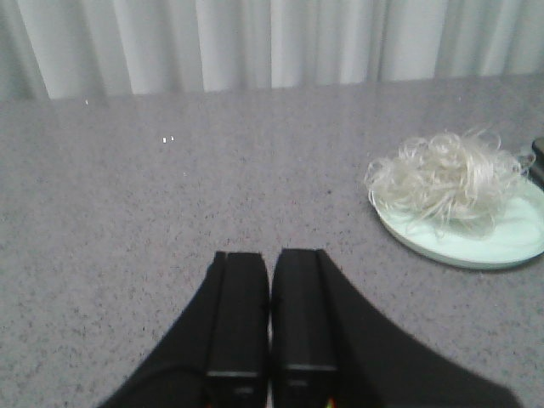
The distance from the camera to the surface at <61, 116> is 71.5 cm.
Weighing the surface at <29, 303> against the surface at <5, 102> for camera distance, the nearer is the surface at <29, 303>.
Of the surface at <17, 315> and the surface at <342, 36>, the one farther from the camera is the surface at <342, 36>.
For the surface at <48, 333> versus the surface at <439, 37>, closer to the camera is the surface at <48, 333>.
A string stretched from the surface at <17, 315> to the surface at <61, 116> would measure 43.4 cm.
